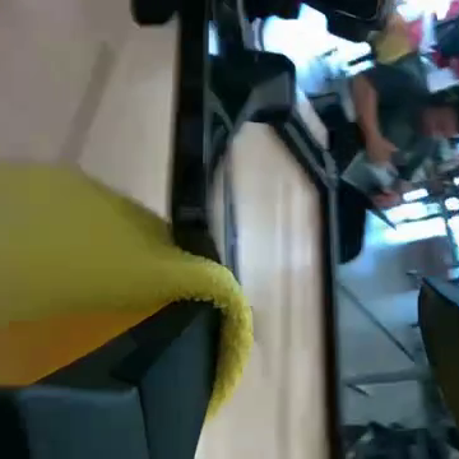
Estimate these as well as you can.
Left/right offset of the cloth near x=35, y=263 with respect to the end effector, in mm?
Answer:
72 mm to the left.
